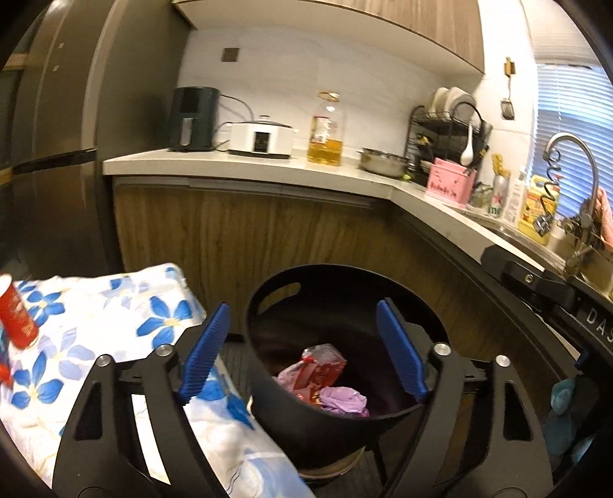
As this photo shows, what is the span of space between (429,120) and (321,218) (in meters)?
0.851

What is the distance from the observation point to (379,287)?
318mm

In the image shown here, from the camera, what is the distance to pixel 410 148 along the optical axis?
3.848 feet

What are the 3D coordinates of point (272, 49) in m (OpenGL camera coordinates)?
(-0.164, 1.021, -0.902)

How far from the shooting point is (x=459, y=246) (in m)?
0.375

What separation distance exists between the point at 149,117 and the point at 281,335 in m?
1.057

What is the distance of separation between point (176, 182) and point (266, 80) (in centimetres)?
76.5

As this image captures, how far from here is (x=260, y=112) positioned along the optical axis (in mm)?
1043

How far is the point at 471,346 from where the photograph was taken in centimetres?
32.4

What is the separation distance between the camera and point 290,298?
12.47 inches

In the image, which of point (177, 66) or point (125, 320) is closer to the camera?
point (125, 320)

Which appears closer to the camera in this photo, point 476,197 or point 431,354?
point 431,354

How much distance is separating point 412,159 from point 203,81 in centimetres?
124.4

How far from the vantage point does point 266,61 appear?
930 mm

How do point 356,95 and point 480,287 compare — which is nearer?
point 480,287

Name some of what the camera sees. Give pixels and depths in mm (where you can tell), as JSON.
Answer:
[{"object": "black round bin", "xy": [264, 307]}, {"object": "flowered tablecloth", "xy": [115, 307], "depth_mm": 259}, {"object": "red cup", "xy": [15, 314]}, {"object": "red wrapper", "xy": [322, 368], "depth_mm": 341}]

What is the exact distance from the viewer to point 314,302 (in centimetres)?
33.7

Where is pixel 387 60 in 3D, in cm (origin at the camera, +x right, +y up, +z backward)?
(48.0, 104.6, -96.0)
